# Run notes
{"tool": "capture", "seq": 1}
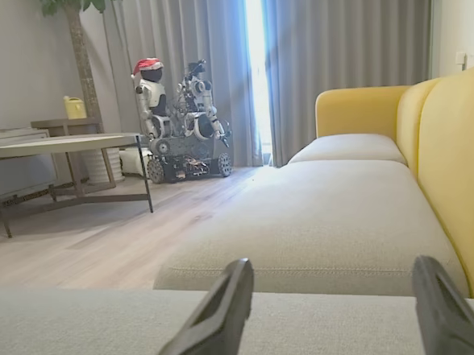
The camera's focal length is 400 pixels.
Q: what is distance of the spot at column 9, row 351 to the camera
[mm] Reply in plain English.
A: The spot at column 9, row 351 has a depth from the camera of 425mm.
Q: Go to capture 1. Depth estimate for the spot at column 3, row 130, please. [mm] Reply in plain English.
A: The camera's distance to the spot at column 3, row 130 comes out to 3125mm.
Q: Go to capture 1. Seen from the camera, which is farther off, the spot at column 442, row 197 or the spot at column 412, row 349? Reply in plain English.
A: Comparing the spot at column 412, row 349 and the spot at column 442, row 197, the more distant object is the spot at column 442, row 197.
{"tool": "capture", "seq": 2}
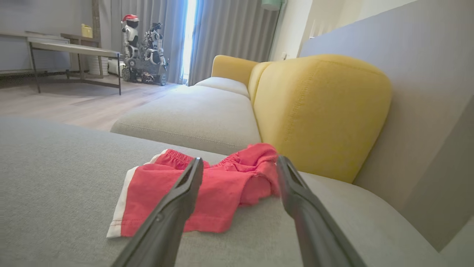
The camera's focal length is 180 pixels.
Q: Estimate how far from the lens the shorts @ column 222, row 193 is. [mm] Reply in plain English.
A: The distance between the lens and the shorts @ column 222, row 193 is 234mm.
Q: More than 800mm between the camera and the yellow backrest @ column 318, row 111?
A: nope
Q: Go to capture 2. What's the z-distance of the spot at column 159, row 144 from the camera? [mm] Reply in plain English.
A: Relative to the camera, the spot at column 159, row 144 sits at a depth of 462mm.
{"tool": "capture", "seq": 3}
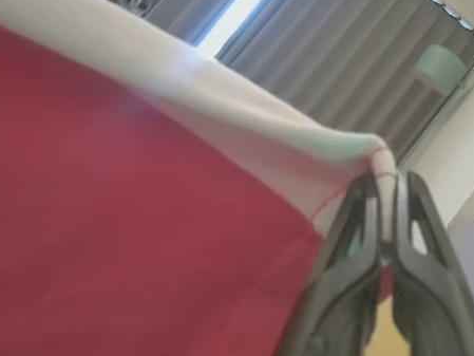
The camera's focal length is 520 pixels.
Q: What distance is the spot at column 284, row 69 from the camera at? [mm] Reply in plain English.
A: The spot at column 284, row 69 lies at roughly 3682mm from the camera.
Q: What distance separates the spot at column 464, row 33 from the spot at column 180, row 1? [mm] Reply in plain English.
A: As the crow flies, the spot at column 464, row 33 to the spot at column 180, row 1 is 2028mm.
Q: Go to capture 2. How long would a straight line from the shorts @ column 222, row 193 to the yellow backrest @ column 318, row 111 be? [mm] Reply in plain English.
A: Between the shorts @ column 222, row 193 and the yellow backrest @ column 318, row 111, the distance is 428mm.
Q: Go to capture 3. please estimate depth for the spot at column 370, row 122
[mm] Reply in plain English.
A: The estimated depth of the spot at column 370, row 122 from the camera is 3501mm.
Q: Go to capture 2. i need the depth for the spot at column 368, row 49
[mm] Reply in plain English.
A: The camera's distance to the spot at column 368, row 49 comes out to 723mm.
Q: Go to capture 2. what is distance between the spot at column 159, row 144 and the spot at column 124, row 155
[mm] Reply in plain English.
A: Going straight from the spot at column 159, row 144 to the spot at column 124, row 155 covers 108mm.
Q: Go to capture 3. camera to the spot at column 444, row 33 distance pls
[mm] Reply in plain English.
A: The spot at column 444, row 33 has a depth from the camera of 3491mm.
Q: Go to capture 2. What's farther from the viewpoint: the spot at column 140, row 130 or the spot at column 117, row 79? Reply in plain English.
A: Of the spot at column 140, row 130 and the spot at column 117, row 79, the camera is farther from the spot at column 117, row 79.
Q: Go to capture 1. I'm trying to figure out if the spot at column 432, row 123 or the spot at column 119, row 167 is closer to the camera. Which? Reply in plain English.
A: Depth-wise, of the spot at column 432, row 123 and the spot at column 119, row 167, the nearer is the spot at column 432, row 123.
